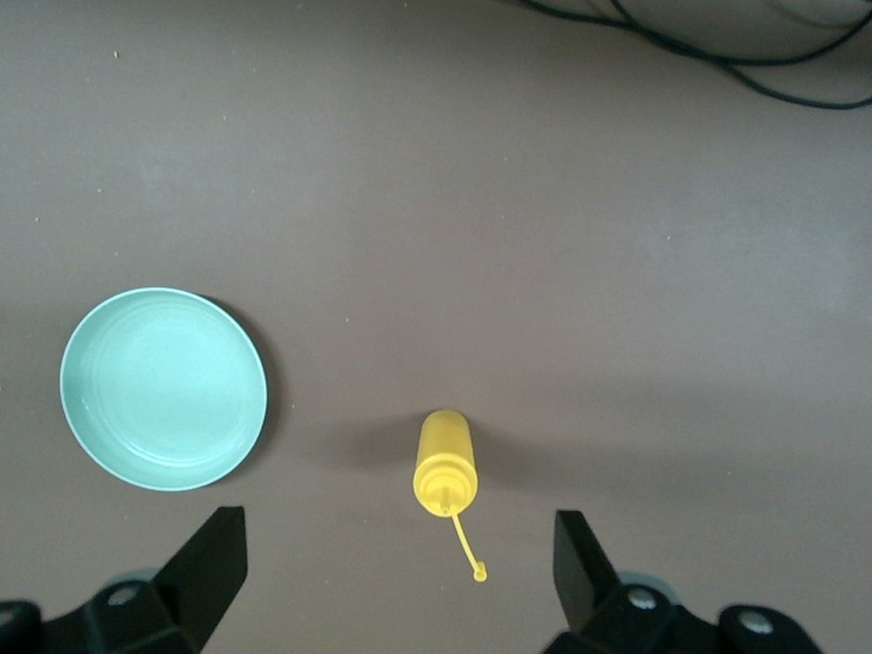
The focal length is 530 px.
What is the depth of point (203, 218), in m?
0.503
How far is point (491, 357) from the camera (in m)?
0.514
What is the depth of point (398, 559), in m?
0.542
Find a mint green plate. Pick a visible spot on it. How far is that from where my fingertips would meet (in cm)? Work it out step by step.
Where the fingertips would meet: pixel (404, 521), depth ≈ 16.4 cm
Mint green plate: pixel (161, 374), depth ≈ 51.6 cm
Forward = object depth - fingertip depth = 51.6 - 16.4 = 35.2 cm
Right of the fingertips ≈ -26.3 cm
Down from the fingertips ≈ -1.6 cm
Distance = √(forward² + right² + down²) = √(35.2² + (-26.3)² + (-1.6)²) = 44.0 cm
